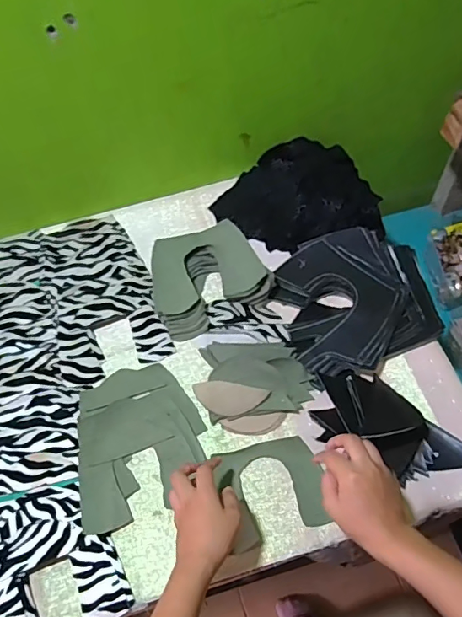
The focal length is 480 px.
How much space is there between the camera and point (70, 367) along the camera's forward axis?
2.202 ft

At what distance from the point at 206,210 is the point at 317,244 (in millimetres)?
205

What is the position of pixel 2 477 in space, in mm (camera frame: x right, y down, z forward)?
(-284, 212, 576)

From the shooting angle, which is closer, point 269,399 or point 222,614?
point 269,399

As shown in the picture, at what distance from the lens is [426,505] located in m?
0.540

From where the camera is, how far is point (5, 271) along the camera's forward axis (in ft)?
2.542

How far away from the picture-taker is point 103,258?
0.781 meters

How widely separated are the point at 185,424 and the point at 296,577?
78.5cm

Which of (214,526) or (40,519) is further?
(40,519)

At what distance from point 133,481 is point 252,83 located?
0.582 m

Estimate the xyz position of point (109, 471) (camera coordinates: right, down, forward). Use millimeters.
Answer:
(-154, 207, 580)

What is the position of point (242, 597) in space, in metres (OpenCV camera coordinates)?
(0.028, 0.741, 1.111)

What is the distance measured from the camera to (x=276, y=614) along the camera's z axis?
1083 mm

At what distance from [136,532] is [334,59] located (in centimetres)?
71.6

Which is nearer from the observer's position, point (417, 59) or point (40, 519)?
point (40, 519)

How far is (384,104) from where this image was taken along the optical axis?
87.0 cm

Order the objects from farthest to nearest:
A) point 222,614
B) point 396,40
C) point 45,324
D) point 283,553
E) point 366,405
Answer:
point 222,614 > point 396,40 > point 45,324 > point 366,405 > point 283,553

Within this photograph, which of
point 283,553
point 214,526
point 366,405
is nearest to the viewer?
point 214,526

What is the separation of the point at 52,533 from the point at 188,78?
62.9 cm

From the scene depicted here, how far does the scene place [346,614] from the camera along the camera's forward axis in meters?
1.065

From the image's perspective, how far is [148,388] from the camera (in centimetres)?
65.0

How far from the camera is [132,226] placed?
827 mm

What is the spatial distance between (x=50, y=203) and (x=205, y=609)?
3.279 ft
